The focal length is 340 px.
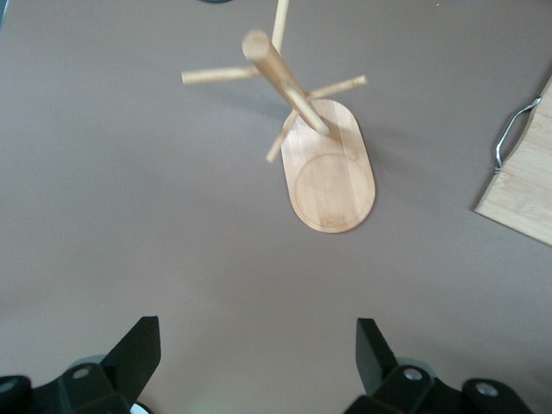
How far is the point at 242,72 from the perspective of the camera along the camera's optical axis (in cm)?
32.9

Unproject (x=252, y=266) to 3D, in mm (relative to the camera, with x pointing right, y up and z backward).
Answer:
(-47, -100, -594)

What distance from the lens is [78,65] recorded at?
2.235 ft

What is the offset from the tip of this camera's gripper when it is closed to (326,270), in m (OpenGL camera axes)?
(0.090, -0.038, -0.395)

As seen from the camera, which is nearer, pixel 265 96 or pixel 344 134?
pixel 344 134

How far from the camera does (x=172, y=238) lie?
635mm

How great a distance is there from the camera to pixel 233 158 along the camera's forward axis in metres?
0.598

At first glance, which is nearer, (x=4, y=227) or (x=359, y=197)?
(x=359, y=197)

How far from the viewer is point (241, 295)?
0.602 m

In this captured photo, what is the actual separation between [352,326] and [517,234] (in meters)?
0.283

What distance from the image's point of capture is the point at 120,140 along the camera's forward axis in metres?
0.660

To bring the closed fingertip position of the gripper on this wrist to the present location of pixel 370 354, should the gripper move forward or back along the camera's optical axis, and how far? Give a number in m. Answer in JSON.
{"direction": "back", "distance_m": 0.038}

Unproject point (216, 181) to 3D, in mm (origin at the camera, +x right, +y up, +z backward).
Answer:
(-112, 53, -607)

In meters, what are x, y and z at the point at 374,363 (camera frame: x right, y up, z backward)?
(0.035, -0.055, -0.120)

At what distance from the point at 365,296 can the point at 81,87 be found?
2.252 ft

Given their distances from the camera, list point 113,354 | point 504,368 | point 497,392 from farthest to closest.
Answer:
point 504,368, point 113,354, point 497,392

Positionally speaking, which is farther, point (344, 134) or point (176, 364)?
point (176, 364)

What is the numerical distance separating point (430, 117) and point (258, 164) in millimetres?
286

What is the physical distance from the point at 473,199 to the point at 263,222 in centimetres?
33.3

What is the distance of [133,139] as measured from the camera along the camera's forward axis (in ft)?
2.139

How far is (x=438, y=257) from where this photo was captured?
1.681 ft

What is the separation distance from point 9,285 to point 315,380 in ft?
2.315

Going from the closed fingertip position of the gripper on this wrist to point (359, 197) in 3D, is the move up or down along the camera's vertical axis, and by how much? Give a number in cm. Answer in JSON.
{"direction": "up", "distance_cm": 8.2}

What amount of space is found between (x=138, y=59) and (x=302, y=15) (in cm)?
32.5

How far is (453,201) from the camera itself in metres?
0.505

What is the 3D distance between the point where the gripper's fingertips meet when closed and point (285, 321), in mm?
438

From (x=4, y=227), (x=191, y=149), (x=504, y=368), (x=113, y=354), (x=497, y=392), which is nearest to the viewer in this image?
(x=497, y=392)
